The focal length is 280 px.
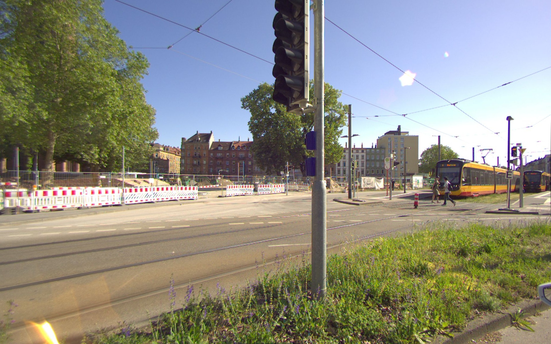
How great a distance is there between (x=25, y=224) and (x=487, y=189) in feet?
125

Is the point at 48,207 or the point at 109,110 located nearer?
the point at 48,207

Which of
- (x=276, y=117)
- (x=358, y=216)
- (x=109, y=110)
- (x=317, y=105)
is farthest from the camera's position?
(x=276, y=117)

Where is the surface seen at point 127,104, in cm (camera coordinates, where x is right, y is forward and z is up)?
(-1457, 2749, 653)

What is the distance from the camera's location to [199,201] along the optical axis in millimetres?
19954

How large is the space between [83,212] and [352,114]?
18.6 metres

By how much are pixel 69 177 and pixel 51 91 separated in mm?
34653

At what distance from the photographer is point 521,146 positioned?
1667 cm

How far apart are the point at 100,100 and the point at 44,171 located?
9.67 m

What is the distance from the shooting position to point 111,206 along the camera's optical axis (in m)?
15.1

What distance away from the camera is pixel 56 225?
901cm

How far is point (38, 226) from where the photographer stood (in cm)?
907

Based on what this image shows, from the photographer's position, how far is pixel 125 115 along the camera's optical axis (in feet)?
89.3

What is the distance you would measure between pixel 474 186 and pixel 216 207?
25.1 m

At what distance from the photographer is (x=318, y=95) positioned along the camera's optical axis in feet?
9.94

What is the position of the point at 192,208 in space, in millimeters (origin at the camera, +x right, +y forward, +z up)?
(-4337, 14387, -1685)

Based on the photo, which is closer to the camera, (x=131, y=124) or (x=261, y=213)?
(x=261, y=213)

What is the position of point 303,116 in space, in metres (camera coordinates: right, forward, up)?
(4.96, 54.13, 10.61)

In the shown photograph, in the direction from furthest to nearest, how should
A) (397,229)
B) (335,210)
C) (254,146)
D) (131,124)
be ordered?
(254,146), (131,124), (335,210), (397,229)

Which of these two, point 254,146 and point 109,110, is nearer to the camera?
point 109,110

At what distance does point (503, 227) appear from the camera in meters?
6.75

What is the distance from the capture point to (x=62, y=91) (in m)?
29.6

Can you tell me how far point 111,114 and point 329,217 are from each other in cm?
2624
